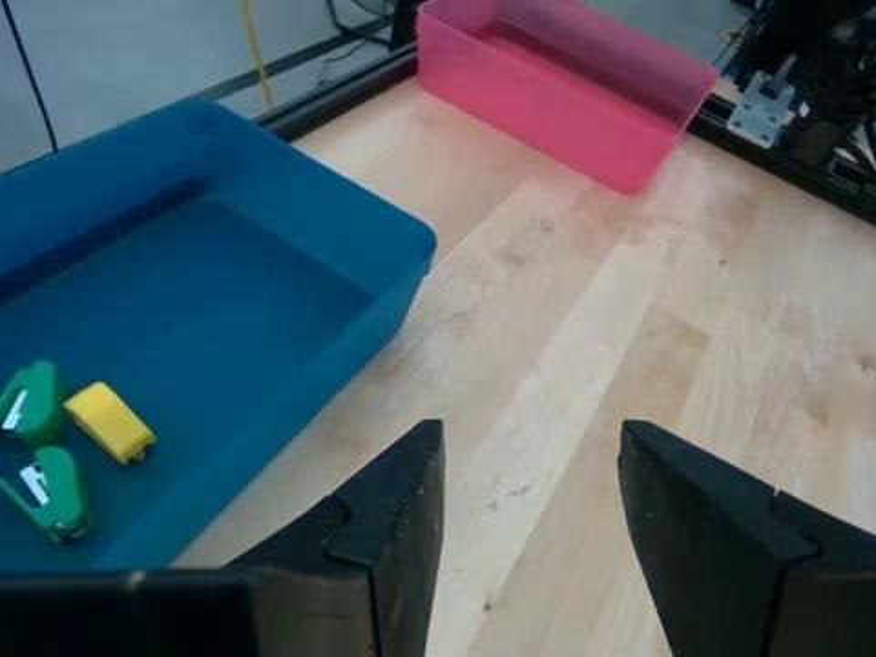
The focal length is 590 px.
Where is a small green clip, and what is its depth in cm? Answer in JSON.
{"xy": [26, 418], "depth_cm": 26.3}
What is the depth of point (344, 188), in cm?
34.7
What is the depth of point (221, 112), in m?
0.361
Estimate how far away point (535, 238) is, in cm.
45.5
